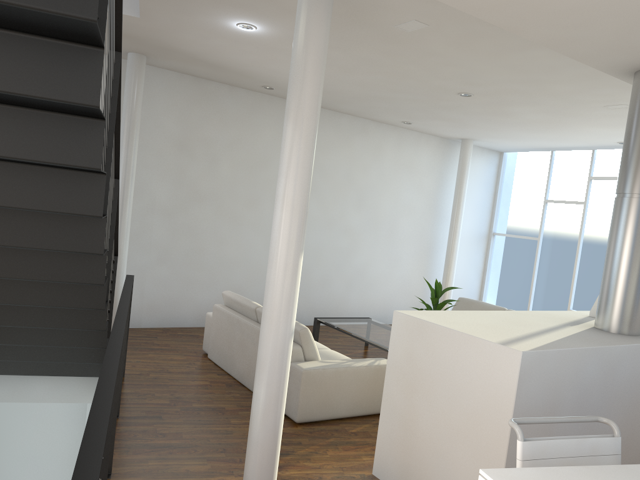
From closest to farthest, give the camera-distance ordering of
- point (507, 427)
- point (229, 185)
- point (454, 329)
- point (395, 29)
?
point (507, 427) → point (454, 329) → point (395, 29) → point (229, 185)

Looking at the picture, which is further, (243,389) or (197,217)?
(197,217)

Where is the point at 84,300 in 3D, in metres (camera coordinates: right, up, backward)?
(-1.17, -0.23, -2.75)

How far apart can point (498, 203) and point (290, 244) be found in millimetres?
5990

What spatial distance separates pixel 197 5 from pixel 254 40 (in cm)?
62

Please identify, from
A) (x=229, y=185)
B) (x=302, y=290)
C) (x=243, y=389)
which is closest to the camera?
(x=243, y=389)

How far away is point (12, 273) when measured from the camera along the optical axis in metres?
2.42

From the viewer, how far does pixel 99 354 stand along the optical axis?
11.5 feet

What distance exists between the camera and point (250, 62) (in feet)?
14.6

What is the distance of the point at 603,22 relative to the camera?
2298 mm

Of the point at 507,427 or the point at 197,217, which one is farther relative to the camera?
the point at 197,217

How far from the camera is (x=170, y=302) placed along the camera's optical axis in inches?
211

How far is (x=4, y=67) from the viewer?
148 centimetres

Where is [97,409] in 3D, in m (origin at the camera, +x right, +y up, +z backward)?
(-0.57, -0.40, -1.43)

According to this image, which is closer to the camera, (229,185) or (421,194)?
(229,185)

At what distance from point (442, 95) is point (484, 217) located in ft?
10.5

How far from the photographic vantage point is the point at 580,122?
204 inches

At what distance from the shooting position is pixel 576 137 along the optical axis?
590cm

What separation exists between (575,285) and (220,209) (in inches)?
170

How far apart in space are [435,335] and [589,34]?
150 cm

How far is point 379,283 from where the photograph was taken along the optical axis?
6.76 metres

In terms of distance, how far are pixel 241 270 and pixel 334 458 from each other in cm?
307

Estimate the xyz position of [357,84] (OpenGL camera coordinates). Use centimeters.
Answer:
(32, 145, -472)
